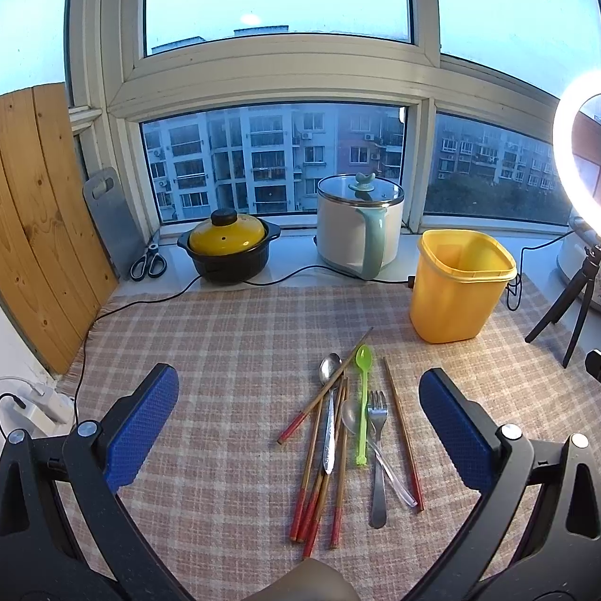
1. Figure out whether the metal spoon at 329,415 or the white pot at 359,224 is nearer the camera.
The metal spoon sits closer.
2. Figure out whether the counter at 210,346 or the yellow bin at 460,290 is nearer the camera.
The yellow bin sits closer.
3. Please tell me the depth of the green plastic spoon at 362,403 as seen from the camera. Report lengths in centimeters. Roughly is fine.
32cm, roughly.
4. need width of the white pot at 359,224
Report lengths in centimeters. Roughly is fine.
Just about 16cm.
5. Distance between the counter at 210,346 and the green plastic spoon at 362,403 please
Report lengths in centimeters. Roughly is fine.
My estimate is 23cm.
